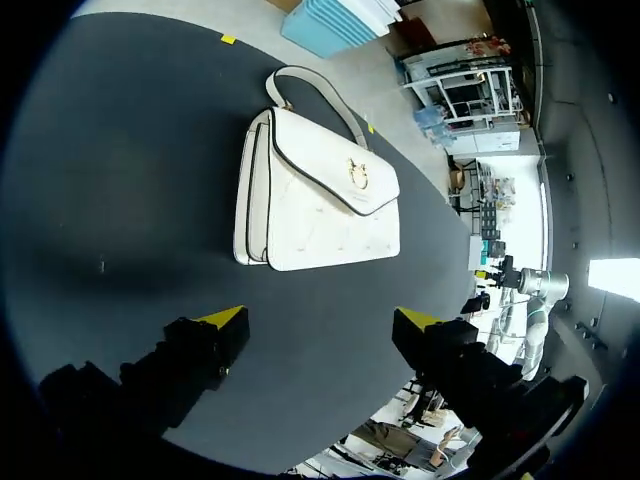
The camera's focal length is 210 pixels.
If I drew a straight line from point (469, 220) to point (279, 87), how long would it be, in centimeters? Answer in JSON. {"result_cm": 566.6}
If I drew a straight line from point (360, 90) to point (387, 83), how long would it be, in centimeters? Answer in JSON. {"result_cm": 95.1}
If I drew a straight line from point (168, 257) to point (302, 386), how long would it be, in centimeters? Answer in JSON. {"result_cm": 23.6}
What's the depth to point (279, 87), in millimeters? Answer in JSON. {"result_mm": 205}
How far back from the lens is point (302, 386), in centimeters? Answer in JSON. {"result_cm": 24.0}
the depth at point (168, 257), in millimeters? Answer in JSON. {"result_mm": 140}
